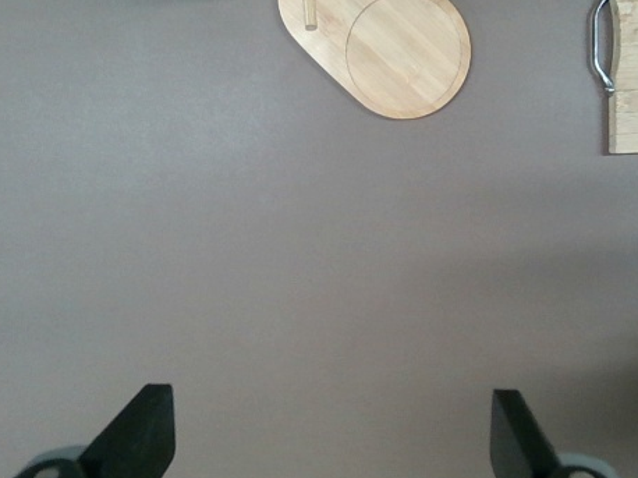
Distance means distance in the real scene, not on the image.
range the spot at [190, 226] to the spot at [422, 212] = 25.3 centimetres
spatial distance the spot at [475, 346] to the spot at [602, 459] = 20.3 centimetres
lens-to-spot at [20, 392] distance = 65.0 centimetres
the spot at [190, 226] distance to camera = 60.2 centimetres
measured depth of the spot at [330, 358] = 61.3 centimetres
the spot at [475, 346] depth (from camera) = 59.7 centimetres
